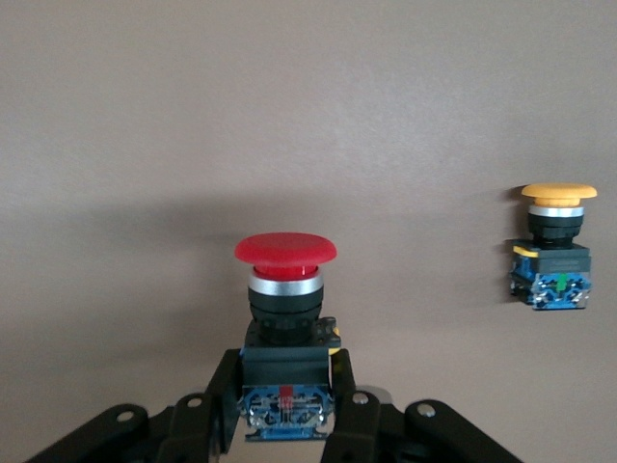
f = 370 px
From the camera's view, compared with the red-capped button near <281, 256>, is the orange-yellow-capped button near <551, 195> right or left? right
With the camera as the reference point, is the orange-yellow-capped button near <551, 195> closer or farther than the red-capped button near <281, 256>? farther
